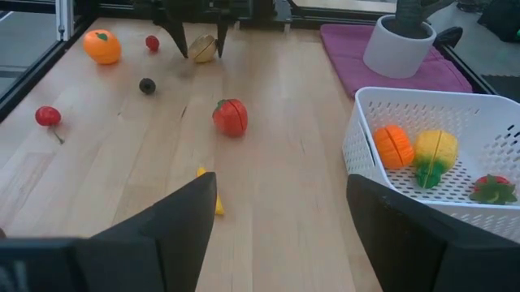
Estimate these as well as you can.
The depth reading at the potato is 44.6 centimetres.
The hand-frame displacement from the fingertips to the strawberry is 25.2 centimetres to the right, 9.6 centimetres down and 16.4 centimetres forward.
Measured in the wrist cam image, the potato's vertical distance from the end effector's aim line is 5.2 centimetres up.
